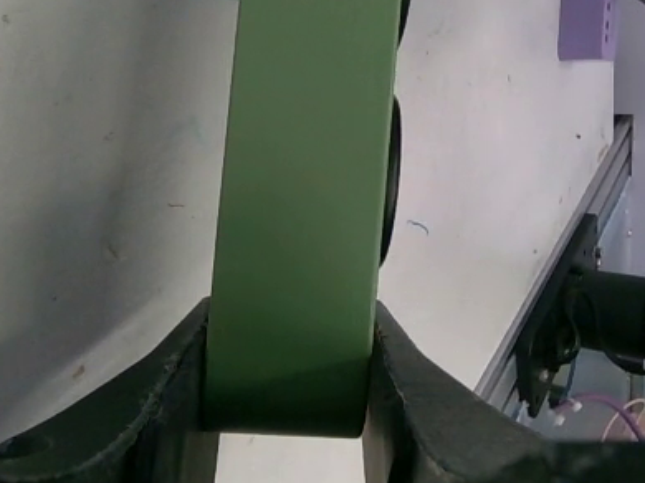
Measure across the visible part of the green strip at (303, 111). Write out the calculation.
Physical size ≈ 2.8 cm
Edge pixels: (230, 106), (390, 119)
Size in the image = √((390 − 230)² + (119 − 106)²) = 161 px
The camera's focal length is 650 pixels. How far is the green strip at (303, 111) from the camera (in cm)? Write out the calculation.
Distance = focal length × physical size / size in the image = 650 × 2.8 / 161 = 11.3 cm
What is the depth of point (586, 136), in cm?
56.9
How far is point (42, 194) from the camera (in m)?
0.138
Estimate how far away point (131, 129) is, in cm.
15.7
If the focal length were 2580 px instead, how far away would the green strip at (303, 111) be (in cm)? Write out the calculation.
Distance = focal length × physical size / size in the image = 2580 × 2.8 / 161 = 44.9 cm
